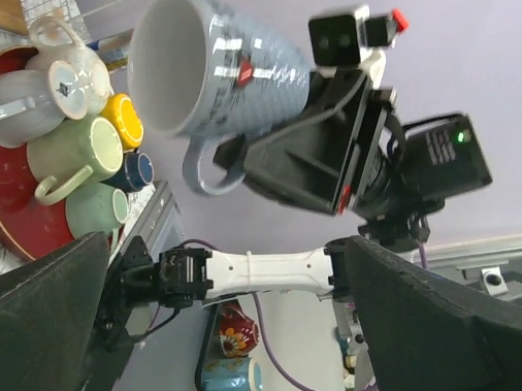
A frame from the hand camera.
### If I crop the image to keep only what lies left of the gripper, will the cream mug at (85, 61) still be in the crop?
Yes.

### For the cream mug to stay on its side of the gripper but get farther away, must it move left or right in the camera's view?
Left.

